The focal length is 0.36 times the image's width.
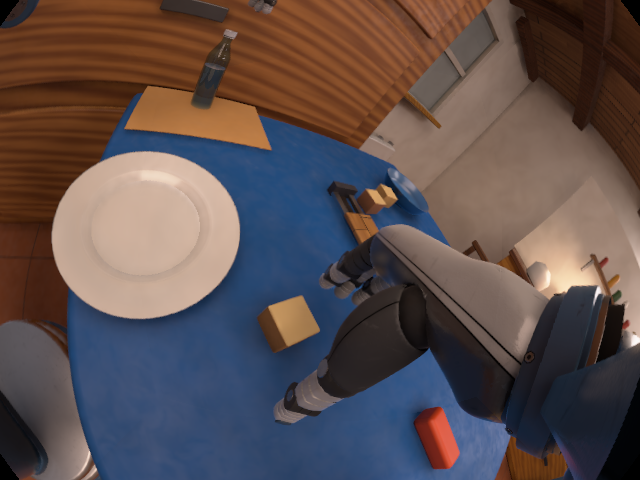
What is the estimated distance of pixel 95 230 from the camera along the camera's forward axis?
0.650 feet

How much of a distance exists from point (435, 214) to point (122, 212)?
12.197ft

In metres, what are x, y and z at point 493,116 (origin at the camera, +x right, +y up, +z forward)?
(2.474, 1.761, 2.318)

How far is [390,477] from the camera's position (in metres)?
0.205

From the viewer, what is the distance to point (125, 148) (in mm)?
291

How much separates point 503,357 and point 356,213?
52.1cm

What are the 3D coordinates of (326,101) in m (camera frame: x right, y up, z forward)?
(0.026, 0.550, 0.808)

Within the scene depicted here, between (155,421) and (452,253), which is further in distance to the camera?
(155,421)

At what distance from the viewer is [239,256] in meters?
0.319

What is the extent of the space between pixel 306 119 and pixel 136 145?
69.1 centimetres

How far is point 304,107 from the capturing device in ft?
2.626

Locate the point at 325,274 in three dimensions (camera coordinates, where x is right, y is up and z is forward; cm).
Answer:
(0.6, -3.9, 26.0)

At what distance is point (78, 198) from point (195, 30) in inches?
23.01

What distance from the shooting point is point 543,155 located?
1.904m

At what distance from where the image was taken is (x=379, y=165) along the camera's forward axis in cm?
93.9

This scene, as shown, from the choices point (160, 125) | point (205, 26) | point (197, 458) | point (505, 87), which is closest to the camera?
point (197, 458)

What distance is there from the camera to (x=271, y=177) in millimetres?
470

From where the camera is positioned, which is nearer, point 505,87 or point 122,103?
point 122,103

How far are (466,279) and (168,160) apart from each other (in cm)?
41.8

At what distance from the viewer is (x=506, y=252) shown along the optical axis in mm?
2429

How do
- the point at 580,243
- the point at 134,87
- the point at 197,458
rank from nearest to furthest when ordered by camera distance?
the point at 197,458 → the point at 134,87 → the point at 580,243

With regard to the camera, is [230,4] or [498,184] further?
[498,184]

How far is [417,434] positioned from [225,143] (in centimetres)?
69.1
